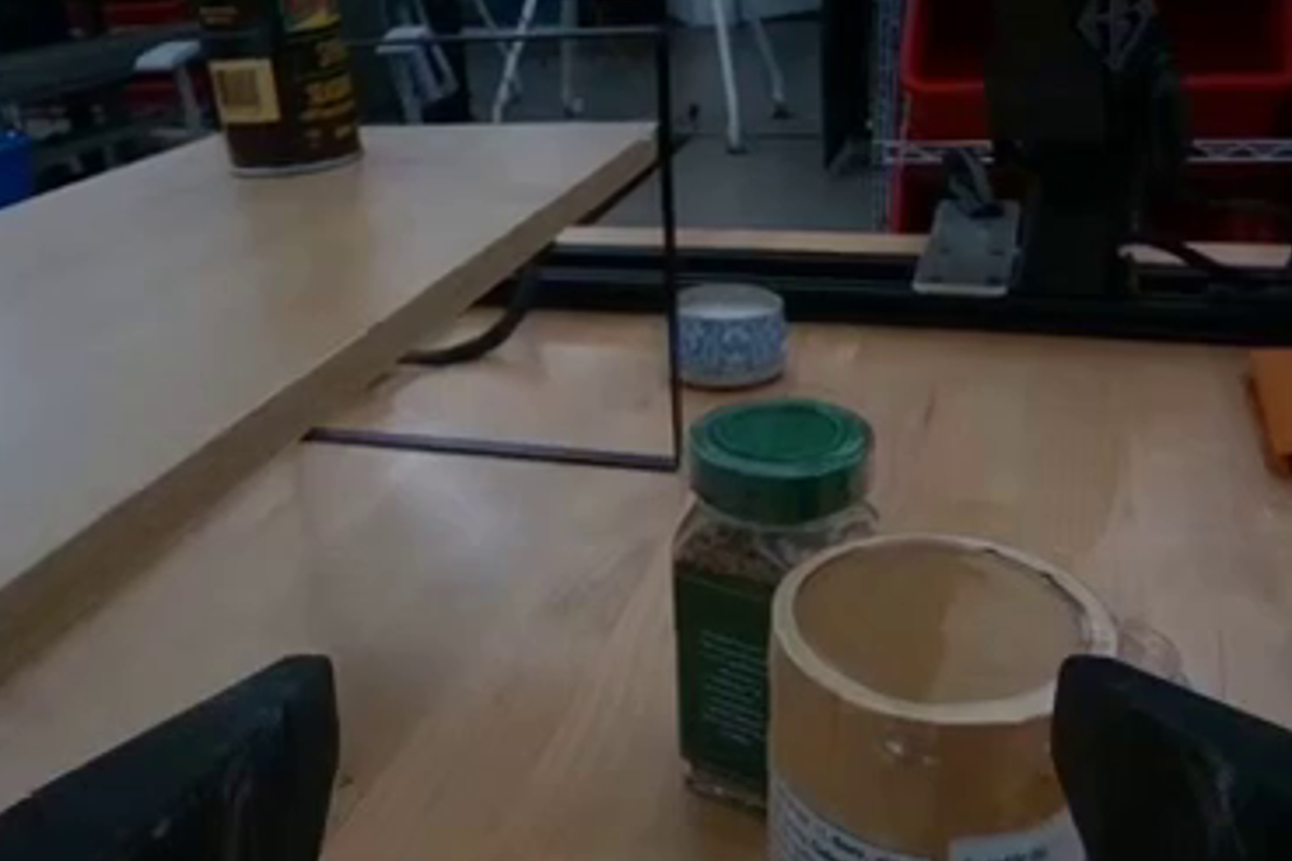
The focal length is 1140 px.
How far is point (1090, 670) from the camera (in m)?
0.102
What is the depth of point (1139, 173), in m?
0.563
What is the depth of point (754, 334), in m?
0.577
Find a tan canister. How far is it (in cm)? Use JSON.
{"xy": [929, 624], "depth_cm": 21.8}
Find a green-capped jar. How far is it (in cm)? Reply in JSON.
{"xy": [782, 449], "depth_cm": 27.5}
